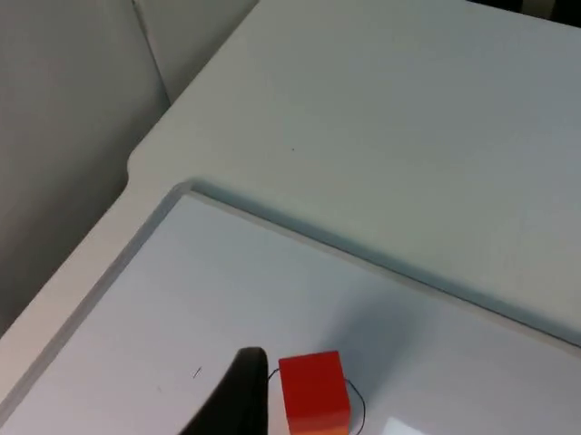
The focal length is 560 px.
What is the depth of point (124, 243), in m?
0.646
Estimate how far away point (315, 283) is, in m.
0.599
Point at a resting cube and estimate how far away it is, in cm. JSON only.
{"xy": [318, 407], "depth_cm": 43.3}
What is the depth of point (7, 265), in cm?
64.1
